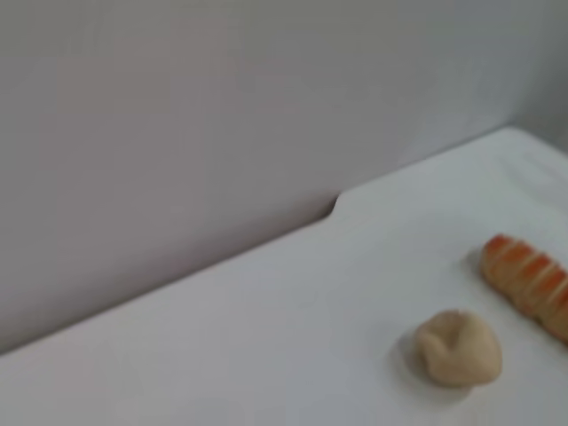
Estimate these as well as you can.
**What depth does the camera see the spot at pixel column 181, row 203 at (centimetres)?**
41.2

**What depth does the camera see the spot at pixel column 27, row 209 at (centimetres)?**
32.3

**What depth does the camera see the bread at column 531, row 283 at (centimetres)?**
45.7

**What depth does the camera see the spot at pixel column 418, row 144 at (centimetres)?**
62.6

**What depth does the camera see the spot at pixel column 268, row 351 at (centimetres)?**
38.8

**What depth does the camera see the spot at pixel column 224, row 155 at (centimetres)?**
41.1

